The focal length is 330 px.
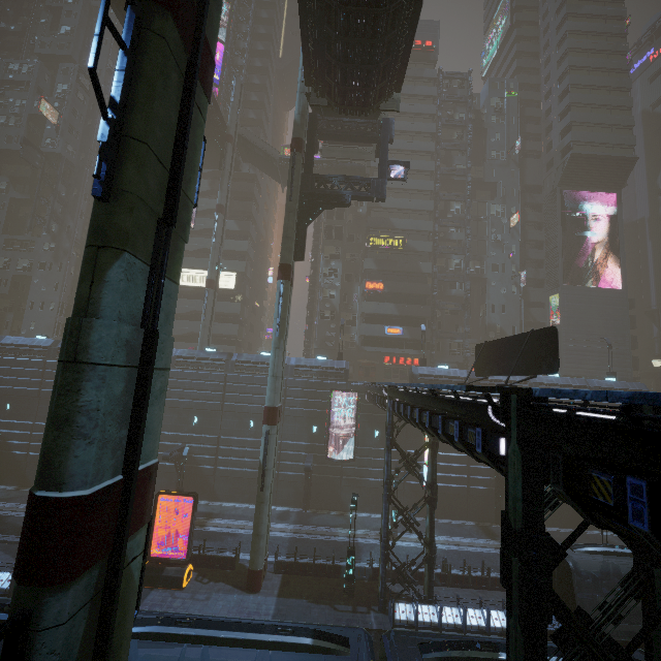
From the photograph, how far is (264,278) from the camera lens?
59.8 m

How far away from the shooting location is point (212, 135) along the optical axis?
40.5 meters

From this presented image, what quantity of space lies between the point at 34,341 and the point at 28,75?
1810 inches

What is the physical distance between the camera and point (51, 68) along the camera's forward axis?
5475cm

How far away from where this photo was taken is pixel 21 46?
54.6 metres

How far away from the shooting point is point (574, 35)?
159 ft

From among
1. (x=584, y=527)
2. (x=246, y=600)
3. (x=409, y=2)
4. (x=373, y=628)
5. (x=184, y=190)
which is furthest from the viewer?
(x=246, y=600)

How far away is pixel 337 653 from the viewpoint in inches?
345

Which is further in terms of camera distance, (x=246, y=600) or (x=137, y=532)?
(x=246, y=600)

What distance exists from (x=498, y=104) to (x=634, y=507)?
64992 millimetres

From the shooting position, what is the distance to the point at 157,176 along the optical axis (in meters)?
5.76

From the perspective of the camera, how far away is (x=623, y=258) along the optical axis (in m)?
46.3

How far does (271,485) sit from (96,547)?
17.0 m

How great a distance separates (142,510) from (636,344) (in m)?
63.2

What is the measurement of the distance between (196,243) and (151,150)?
45.3 m

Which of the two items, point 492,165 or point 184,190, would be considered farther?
point 492,165

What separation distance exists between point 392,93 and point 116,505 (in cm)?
2407

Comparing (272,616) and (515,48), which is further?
(515,48)

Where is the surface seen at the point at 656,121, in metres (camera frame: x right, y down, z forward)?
(62.64, -40.20, 63.53)

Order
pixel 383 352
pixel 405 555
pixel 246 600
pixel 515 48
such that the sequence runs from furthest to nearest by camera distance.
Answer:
1. pixel 515 48
2. pixel 383 352
3. pixel 405 555
4. pixel 246 600

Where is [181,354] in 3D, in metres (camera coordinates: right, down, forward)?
(-15.14, 2.46, 33.53)

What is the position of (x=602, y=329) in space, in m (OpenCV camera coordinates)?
(36.93, -0.07, 44.84)

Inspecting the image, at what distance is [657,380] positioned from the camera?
59812 mm
